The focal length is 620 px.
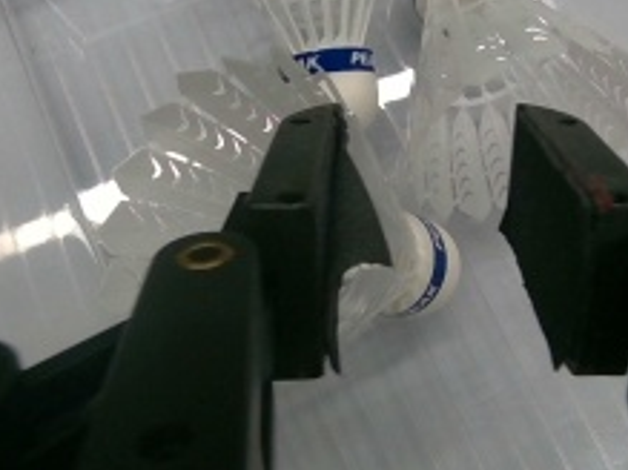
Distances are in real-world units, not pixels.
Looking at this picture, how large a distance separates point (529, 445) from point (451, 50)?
10.7 centimetres

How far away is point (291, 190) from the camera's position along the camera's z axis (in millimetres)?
87

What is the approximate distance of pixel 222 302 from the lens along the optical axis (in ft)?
0.238

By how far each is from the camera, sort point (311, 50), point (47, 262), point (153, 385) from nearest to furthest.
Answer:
point (153, 385) → point (311, 50) → point (47, 262)

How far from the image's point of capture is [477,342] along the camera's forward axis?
17.0cm

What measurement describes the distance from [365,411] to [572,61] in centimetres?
10.5

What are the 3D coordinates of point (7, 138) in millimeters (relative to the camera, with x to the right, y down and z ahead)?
(-87, -28, 189)

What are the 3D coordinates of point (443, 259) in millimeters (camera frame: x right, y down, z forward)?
(33, 6, 155)

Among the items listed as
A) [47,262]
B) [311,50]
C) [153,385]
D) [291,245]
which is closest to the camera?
[153,385]

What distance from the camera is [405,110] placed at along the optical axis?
0.185 metres

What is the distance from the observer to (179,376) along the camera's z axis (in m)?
0.063

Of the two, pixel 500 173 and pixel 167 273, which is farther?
pixel 500 173

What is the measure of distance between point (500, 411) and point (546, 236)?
0.089 metres

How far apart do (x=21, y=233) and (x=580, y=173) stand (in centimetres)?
15.4

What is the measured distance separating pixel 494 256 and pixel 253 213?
0.356ft

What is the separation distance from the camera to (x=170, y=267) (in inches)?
3.13

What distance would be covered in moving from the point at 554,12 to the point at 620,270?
90 millimetres

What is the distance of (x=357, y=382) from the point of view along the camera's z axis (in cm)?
17.0

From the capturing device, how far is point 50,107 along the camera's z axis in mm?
191

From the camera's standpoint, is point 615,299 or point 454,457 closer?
point 615,299

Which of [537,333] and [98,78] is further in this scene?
[98,78]

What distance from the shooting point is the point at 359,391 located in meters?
0.170

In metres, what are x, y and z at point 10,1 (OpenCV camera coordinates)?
(-0.091, -0.071, 0.198)
